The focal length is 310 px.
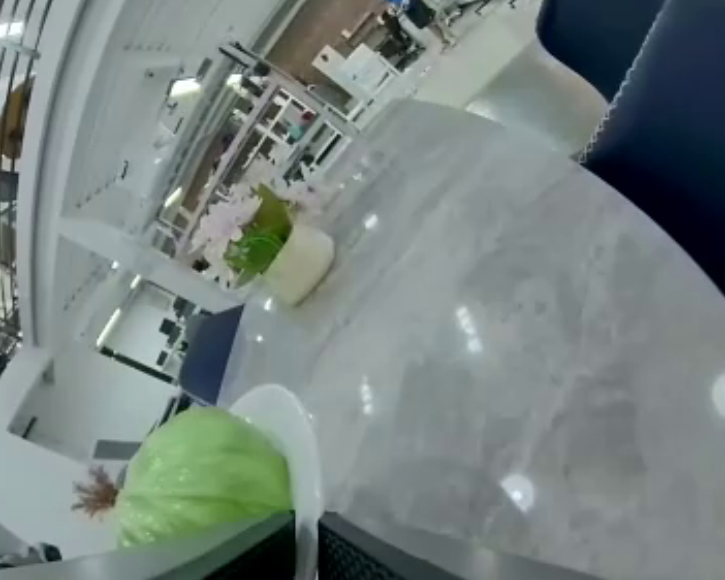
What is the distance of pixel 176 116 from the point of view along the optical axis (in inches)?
141.30

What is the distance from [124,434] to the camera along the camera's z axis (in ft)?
12.980

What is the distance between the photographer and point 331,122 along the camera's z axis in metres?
2.456

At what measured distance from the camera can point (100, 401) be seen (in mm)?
4014

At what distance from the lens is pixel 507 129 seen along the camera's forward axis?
30.6cm

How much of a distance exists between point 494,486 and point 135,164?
116.37 inches

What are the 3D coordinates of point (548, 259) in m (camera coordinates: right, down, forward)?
(0.118, -0.023, 0.195)

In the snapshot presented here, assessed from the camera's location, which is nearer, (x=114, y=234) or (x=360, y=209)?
(x=360, y=209)

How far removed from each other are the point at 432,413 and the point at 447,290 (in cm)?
10.0

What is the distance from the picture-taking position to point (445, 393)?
19.5 cm

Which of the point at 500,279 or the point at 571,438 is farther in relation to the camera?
the point at 500,279

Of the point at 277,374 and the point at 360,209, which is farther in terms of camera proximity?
the point at 360,209

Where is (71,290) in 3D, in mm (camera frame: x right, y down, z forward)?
(-4214, -239, 3486)

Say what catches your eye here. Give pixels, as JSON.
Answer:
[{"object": "cabbage", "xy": [203, 475]}]

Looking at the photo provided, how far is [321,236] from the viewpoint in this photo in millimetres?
471

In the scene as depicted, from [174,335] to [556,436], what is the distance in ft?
23.433

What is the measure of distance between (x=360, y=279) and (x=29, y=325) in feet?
16.339

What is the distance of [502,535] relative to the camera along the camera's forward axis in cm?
11.7
